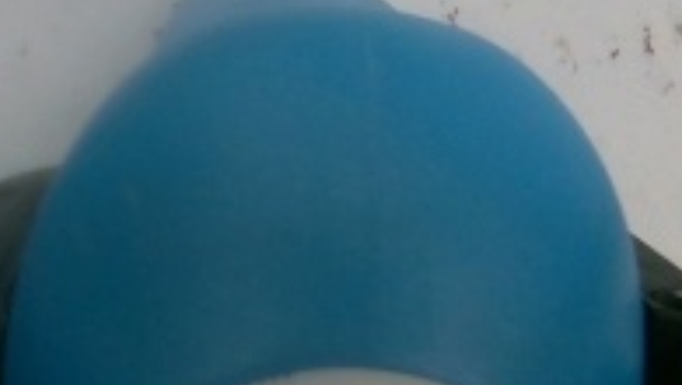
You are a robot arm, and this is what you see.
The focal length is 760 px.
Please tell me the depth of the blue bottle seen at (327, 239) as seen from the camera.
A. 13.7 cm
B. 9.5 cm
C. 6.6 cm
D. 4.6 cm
C

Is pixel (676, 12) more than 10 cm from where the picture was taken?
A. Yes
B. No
A

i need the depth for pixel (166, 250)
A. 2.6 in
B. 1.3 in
A

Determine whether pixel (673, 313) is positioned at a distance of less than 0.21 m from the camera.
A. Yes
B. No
A

